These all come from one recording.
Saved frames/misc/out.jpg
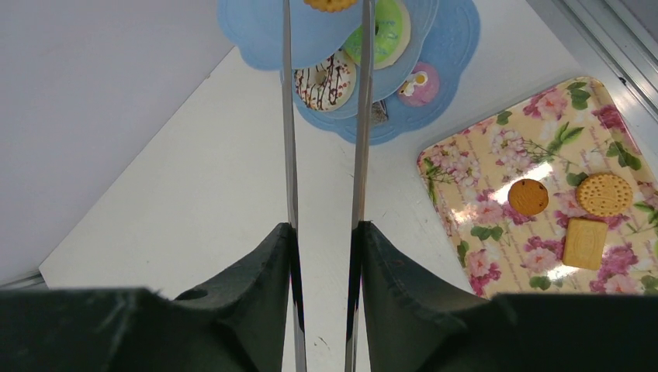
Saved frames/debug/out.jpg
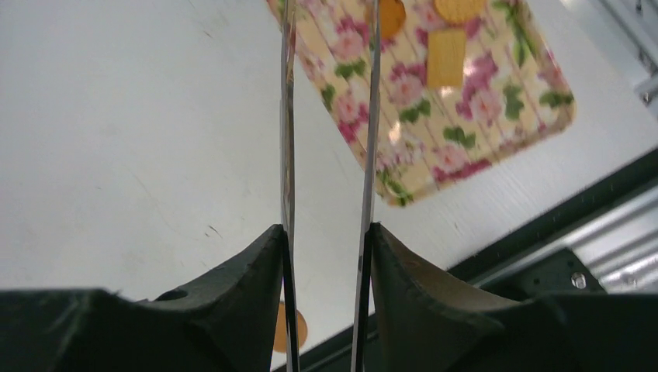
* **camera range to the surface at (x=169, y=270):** 544 mm
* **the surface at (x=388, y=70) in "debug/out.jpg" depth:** 361 mm
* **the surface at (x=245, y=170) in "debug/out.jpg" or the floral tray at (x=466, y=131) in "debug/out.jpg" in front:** the floral tray at (x=466, y=131) in "debug/out.jpg"
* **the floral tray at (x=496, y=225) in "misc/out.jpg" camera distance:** 412 mm
